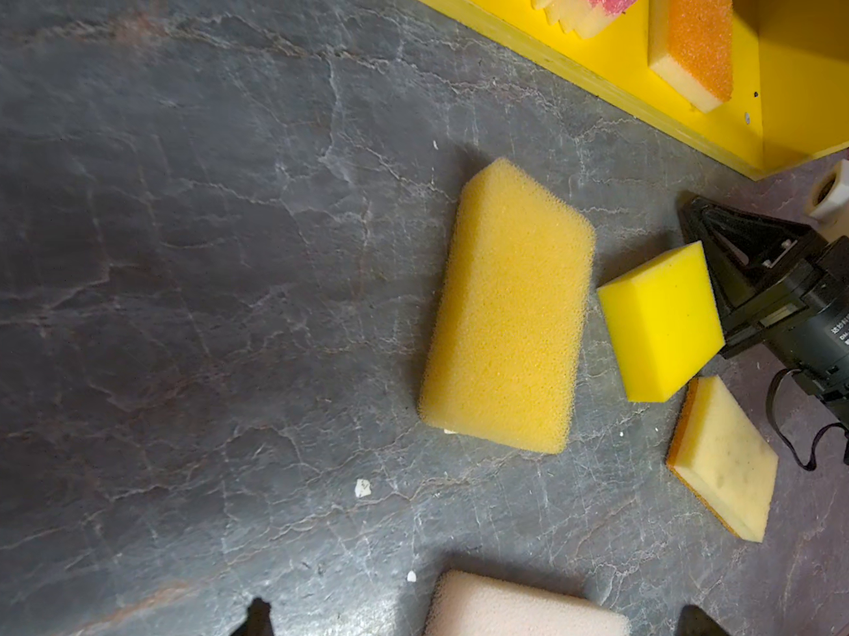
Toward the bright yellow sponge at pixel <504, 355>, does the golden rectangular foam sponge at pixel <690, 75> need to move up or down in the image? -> down
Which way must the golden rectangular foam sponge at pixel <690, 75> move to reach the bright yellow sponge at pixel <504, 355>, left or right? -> left
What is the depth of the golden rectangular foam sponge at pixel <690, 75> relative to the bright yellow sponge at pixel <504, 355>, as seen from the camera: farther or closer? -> farther
